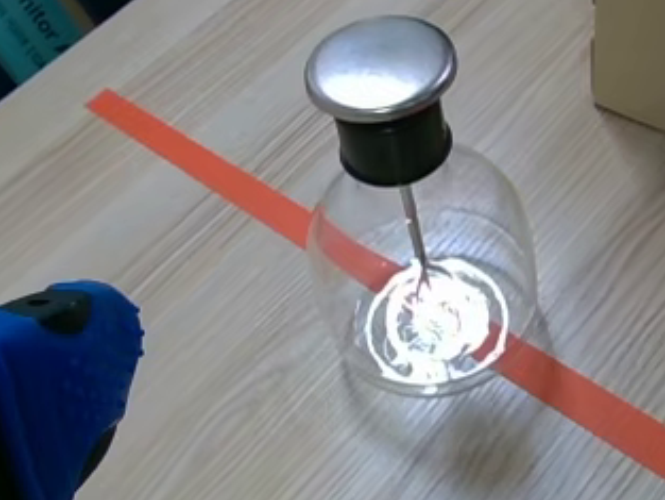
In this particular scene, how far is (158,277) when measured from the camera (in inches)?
17.53

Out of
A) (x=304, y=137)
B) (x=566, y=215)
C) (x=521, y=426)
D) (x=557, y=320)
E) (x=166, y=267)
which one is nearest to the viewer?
(x=521, y=426)

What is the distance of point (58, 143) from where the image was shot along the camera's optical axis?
534mm

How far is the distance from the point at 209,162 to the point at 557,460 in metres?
0.264

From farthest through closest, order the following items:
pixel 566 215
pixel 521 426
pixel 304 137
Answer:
1. pixel 304 137
2. pixel 566 215
3. pixel 521 426

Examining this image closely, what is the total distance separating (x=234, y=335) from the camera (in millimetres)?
410

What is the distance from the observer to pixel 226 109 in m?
0.515

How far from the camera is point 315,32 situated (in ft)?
1.770

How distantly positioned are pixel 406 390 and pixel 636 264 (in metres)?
0.122

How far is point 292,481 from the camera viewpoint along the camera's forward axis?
0.356m

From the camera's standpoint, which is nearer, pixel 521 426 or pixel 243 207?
pixel 521 426

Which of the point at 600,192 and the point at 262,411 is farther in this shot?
the point at 600,192

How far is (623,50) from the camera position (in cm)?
39.9

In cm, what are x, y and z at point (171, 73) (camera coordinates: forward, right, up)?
(55.0, -10.2, 11.3)

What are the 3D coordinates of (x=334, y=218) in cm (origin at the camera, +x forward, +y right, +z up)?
(32.0, 0.1, 1.2)

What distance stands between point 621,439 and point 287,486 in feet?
0.462

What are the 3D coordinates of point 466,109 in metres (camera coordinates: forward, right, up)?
(0.465, 0.075, 0.078)

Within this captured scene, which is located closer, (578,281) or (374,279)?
(374,279)

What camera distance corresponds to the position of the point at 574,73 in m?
0.462

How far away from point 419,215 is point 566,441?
0.382 feet

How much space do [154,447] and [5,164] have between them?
0.788 ft

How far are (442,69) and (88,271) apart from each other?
10.58 inches

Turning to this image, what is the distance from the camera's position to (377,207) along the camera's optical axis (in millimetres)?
303
